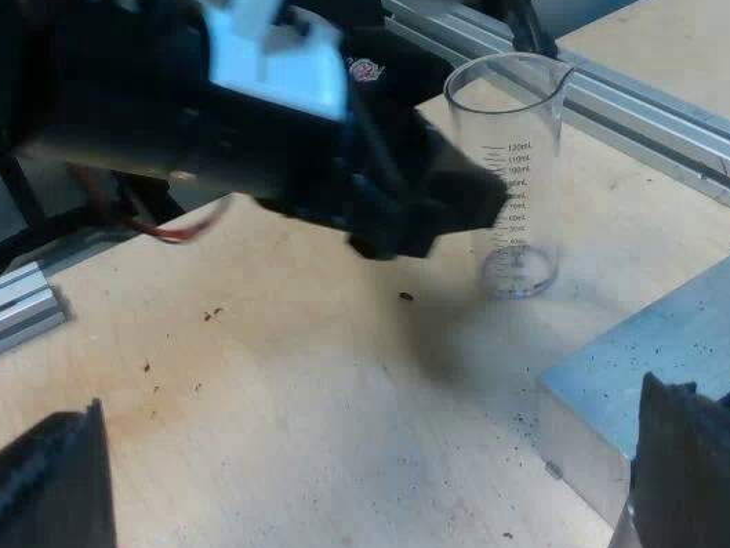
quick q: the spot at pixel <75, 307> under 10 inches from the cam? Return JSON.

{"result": false}

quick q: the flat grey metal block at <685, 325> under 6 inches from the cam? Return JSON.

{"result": false}

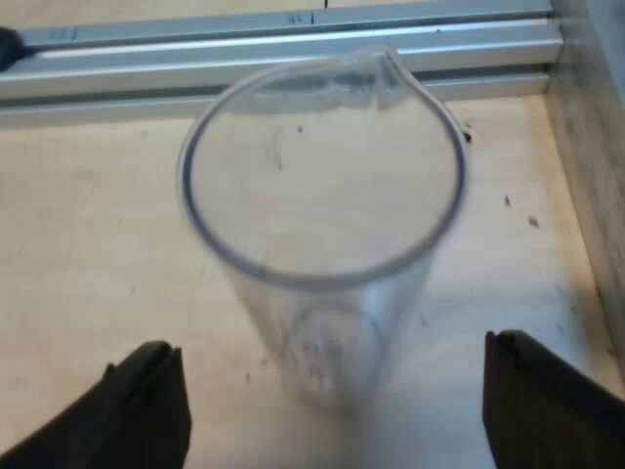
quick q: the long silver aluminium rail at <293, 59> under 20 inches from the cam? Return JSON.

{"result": true}

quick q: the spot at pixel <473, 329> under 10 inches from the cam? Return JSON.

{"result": true}

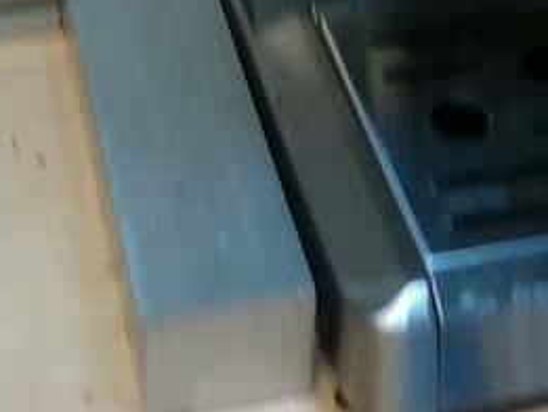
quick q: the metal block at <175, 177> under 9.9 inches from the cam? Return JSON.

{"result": false}

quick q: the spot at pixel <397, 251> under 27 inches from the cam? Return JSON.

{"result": true}

